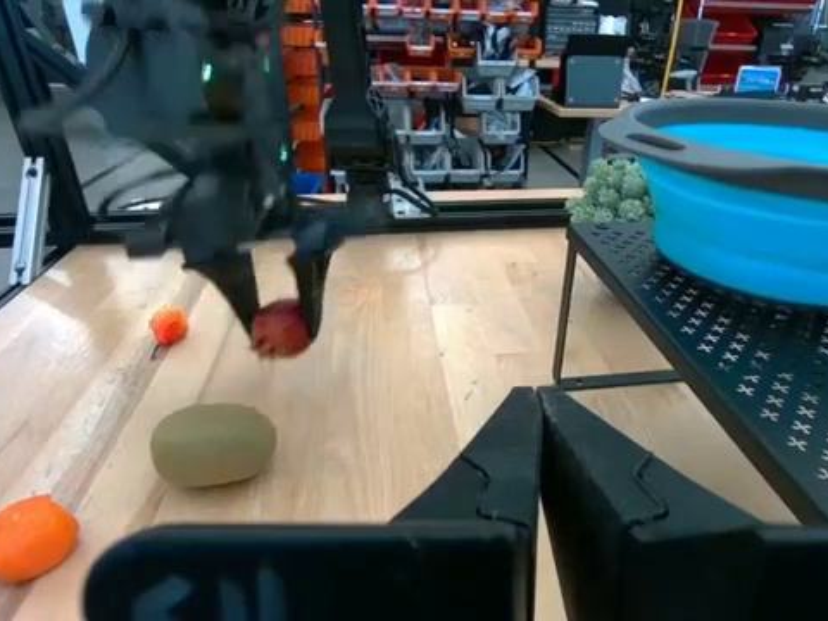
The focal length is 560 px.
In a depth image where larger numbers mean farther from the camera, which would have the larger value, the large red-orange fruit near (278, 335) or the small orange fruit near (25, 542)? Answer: the large red-orange fruit
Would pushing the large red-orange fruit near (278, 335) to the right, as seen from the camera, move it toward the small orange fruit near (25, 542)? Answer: no
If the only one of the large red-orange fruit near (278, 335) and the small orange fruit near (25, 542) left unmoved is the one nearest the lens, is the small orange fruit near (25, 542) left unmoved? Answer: yes
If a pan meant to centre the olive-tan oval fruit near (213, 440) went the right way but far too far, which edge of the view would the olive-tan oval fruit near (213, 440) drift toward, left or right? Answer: right
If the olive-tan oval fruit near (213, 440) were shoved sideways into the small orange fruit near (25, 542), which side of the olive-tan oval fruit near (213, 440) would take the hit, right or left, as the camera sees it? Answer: left
